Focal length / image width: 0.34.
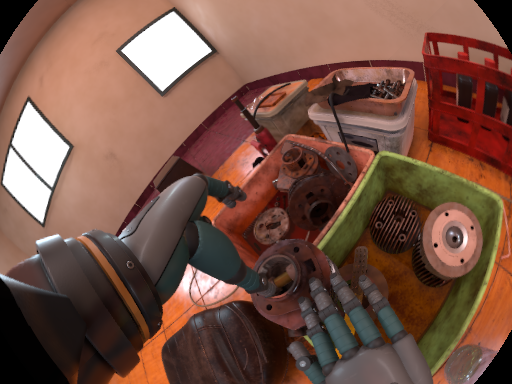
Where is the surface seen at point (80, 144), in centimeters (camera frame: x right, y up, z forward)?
(-184.0, 49.8, 112.2)

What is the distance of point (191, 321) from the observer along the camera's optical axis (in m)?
0.325

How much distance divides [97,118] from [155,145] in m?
0.753

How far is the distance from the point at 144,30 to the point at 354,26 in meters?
1.890

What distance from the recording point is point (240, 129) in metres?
1.176

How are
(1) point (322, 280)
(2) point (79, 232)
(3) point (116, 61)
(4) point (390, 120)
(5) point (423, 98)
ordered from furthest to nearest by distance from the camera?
(2) point (79, 232) → (3) point (116, 61) → (5) point (423, 98) → (4) point (390, 120) → (1) point (322, 280)

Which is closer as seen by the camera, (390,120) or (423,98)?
(390,120)

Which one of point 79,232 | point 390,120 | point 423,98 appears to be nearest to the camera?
point 390,120

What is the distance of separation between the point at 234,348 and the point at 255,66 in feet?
6.077

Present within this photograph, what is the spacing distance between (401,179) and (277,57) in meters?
1.280

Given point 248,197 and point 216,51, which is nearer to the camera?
point 248,197

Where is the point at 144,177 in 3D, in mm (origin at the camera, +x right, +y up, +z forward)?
(-1228, 160, 1655)

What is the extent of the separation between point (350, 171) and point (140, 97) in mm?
1898

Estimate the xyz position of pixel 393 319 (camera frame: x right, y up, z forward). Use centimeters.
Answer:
(10.8, -10.0, 8.1)

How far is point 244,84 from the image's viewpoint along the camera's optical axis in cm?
177.9

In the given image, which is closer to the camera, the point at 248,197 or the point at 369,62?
the point at 248,197

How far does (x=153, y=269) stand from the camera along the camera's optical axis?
0.200 ft

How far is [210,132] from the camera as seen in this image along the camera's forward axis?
1630 millimetres

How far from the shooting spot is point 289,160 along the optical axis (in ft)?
1.747

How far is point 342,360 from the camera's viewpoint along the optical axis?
7.8cm

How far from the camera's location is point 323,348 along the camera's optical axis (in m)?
0.099

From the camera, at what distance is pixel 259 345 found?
241 mm

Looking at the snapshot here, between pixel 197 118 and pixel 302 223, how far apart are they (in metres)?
1.735
